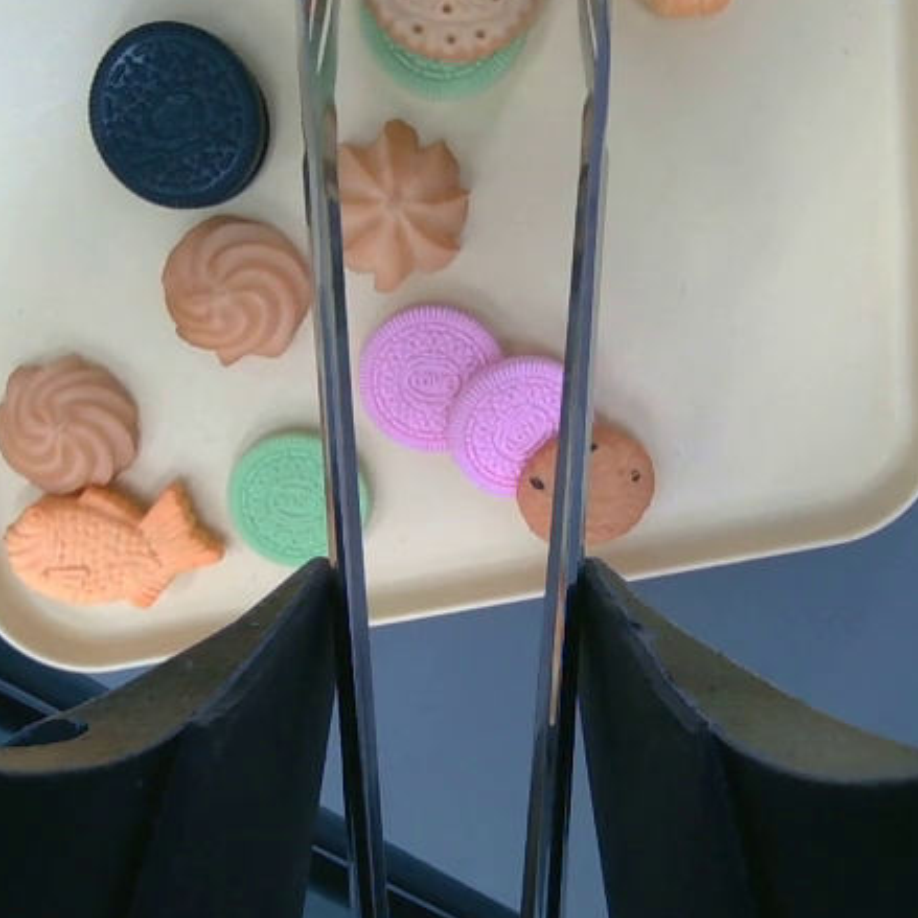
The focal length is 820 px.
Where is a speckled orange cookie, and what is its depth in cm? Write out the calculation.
Location: (450, 7)
Opposite edges: (371, 8), (536, 8)
Apparent size = 536 - 371 = 165 px
Physical size ≈ 4.1 cm
Distance = focal length * physical size / apparent size = 820 * 4.1 / 165 = 20.4 cm
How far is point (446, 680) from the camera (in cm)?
28.6
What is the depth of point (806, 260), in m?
0.24
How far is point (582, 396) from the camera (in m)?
0.25
